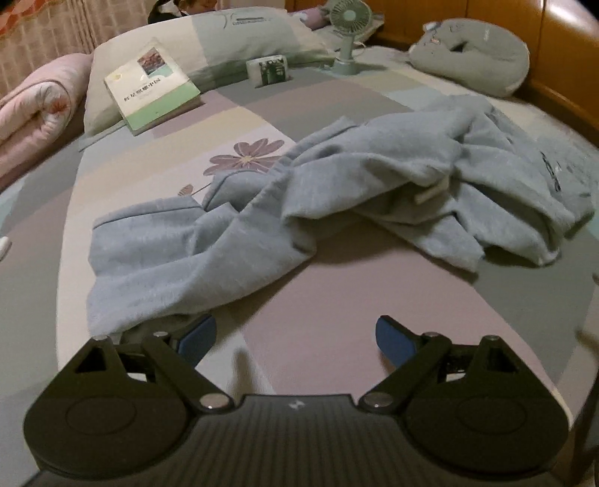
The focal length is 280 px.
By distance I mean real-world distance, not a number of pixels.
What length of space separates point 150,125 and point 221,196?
380 mm

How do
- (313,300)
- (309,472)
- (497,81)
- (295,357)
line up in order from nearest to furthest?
(309,472)
(295,357)
(313,300)
(497,81)

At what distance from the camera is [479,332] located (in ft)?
0.56

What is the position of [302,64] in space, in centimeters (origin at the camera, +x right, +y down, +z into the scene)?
(1.4, -48.8, 60.7)

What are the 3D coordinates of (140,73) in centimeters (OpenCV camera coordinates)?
(-36.5, -41.7, 47.6)

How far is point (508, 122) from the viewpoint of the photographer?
22.2 cm

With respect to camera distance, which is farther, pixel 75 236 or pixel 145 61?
pixel 145 61

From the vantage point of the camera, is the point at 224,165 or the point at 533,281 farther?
the point at 224,165

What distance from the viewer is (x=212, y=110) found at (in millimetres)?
478

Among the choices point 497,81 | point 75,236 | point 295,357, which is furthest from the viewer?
point 497,81

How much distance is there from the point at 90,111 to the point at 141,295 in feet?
2.10

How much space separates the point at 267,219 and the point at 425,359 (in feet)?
0.49

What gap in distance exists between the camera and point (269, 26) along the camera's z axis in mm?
556

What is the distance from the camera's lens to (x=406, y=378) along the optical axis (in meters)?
0.07

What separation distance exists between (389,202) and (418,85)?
1.607ft

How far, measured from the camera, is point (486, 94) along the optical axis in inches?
19.40

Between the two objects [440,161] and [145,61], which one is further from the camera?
[145,61]

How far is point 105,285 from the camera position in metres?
0.20

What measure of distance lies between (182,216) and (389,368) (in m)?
0.21

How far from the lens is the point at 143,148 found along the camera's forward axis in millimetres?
408

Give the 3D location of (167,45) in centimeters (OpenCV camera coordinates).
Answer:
(-31.7, -50.5, 48.6)

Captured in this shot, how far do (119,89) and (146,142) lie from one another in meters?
0.23

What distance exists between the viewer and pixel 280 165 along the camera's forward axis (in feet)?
0.81
